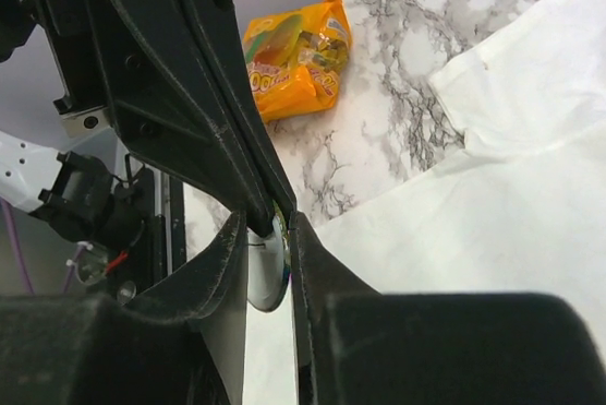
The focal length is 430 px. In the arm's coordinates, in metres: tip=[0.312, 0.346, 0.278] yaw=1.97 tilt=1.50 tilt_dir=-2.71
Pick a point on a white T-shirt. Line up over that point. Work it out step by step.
White T-shirt: pixel (526, 210)
Going straight down, the gripper lands at: (271, 222)
Error right in the picture ≈ 0.113 m
Error up in the picture ≈ 0.108 m
Picture right, in the arm's axes = (cos(yaw), sin(yaw)) = (cos(1.97), sin(1.97)) = (-0.389, 0.921)
Picture up, in the arm's axes = (-sin(yaw), cos(yaw)) = (-0.921, -0.389)
Move = error right × picture right + error up × picture up = 0.113 × (-0.389, 0.921) + 0.108 × (-0.921, -0.389) = (-0.143, 0.062) m
Goal = tip + move = (0.312, 0.346) + (-0.143, 0.062) = (0.169, 0.408) m
Distance to move = √((-0.143)² + 0.062²) = 0.156 m
Lined up to begin with (within 0.02 m)? 0.156 ≥ 0.02, so no
